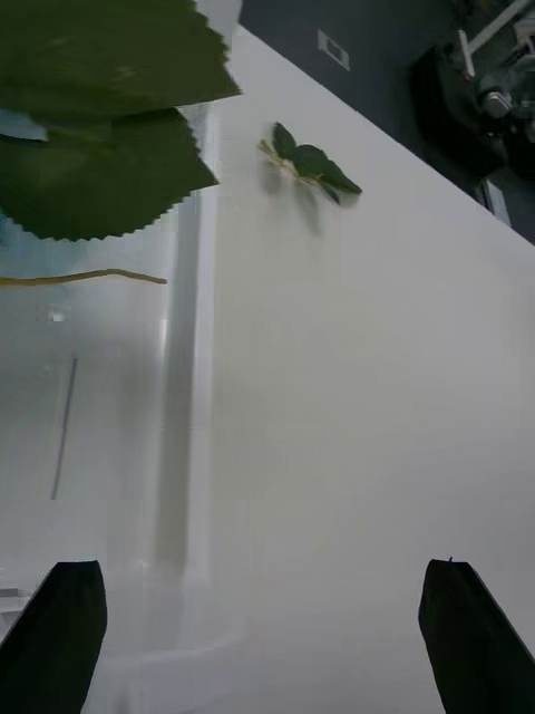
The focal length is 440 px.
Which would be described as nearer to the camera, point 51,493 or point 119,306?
point 51,493

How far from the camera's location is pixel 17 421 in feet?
0.691

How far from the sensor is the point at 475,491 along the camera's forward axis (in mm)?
440

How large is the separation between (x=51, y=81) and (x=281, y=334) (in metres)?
0.228

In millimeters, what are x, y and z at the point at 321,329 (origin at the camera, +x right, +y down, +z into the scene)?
(49, -24, 379)

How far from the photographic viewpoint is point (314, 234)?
417 mm

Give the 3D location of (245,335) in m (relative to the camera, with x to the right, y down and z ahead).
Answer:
(-0.014, -0.017, 0.326)

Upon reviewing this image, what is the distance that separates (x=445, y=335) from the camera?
0.502m

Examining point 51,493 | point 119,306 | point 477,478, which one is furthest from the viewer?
point 477,478

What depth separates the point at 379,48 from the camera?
2.683 metres

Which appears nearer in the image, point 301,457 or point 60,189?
point 60,189

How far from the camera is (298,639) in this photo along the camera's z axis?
0.894 ft

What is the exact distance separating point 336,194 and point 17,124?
0.348 metres

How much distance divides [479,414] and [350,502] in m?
0.242

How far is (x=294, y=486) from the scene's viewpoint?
30.9cm

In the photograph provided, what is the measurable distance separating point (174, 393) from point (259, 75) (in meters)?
0.370

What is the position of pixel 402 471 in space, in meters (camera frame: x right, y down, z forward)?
(0.121, 0.100, 0.383)

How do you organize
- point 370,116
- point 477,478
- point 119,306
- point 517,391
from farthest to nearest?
point 370,116, point 517,391, point 477,478, point 119,306

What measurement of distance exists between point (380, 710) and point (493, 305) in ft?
1.656

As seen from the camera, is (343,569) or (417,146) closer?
(343,569)

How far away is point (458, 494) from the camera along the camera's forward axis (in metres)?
0.420

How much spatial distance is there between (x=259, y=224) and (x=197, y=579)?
0.278 m

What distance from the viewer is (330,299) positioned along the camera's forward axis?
39.9 cm
